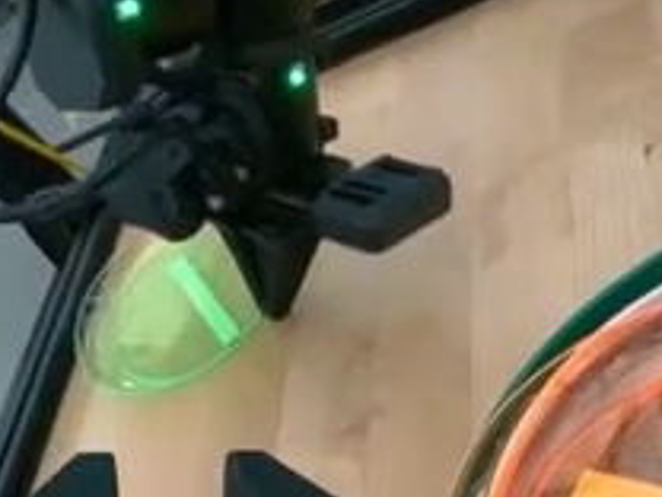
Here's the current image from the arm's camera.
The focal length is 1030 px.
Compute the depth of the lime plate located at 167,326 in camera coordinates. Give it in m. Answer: 0.606m
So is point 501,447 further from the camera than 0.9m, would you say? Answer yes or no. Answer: No
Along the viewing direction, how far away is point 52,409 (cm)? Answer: 60.3cm
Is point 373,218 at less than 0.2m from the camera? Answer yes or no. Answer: No
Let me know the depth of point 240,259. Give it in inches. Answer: 20.7in
